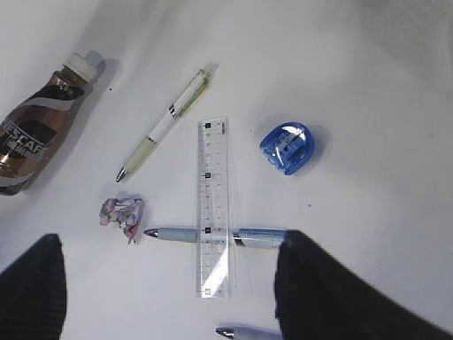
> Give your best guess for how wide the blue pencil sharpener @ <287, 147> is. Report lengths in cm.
4.0cm
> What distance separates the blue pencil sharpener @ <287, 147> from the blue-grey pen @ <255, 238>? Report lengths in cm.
8.0cm
